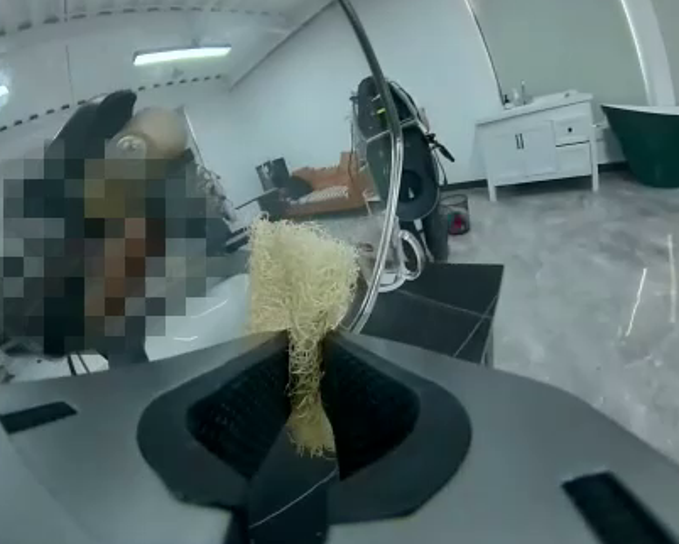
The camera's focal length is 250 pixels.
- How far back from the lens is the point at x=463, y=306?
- About 1.0 ft
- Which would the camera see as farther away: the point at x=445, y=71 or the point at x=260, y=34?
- The point at x=260, y=34
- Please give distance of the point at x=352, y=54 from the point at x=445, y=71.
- About 3.9 ft
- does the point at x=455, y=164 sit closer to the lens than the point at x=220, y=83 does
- Yes
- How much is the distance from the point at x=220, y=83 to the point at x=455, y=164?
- About 14.4 ft
